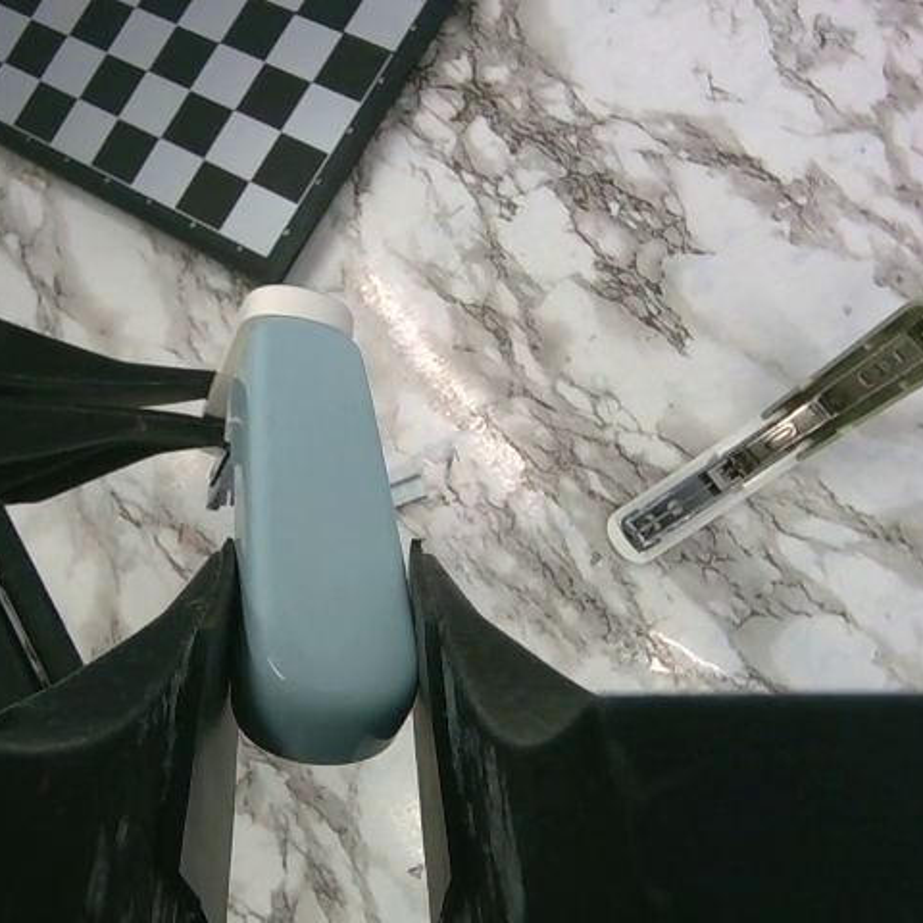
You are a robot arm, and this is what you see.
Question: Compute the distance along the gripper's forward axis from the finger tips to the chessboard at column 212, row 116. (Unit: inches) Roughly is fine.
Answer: I'd say 15 in.

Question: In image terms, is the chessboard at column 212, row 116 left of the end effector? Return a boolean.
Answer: True

